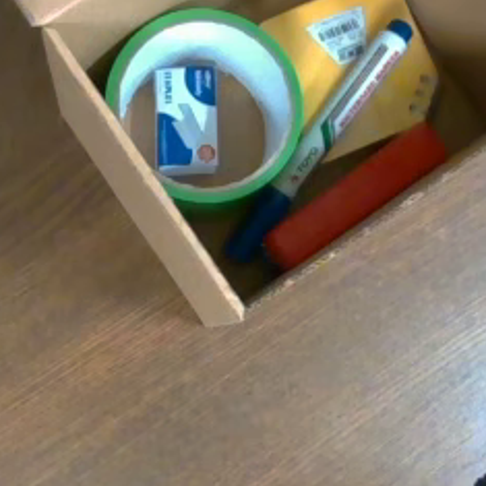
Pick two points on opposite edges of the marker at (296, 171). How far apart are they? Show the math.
Real span ≈ 14.9 cm
Opposite edges: (232, 259), (404, 23)
Apparent span = sqrt((404 - 232)^2 + (259 - 23)^2) = 292 px
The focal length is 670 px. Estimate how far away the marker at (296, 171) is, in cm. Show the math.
Distance from the camera = focal length * real span / apparent span = 670 * 14.9 / 292 = 34.2 cm
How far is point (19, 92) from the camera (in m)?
0.351
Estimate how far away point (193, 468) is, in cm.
33.4
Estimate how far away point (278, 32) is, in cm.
34.3
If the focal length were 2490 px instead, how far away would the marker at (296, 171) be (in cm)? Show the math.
Distance from the camera = focal length * real span / apparent span = 2490 * 14.9 / 292 = 127.1 cm
